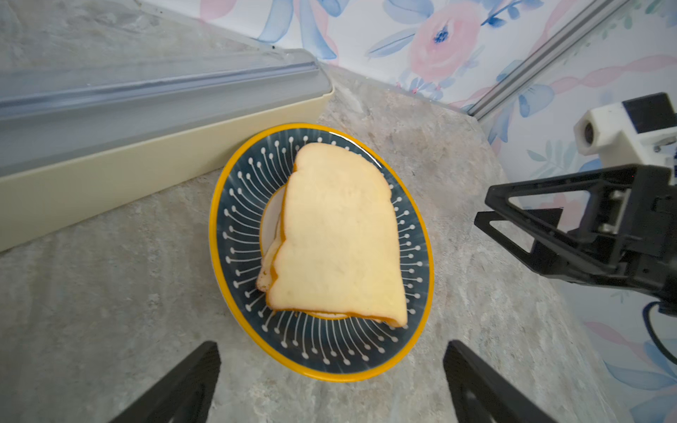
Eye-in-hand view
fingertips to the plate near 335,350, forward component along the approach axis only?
0.049 m
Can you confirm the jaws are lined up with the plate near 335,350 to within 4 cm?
no
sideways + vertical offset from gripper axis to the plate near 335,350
0.001 m right, 0.071 m down
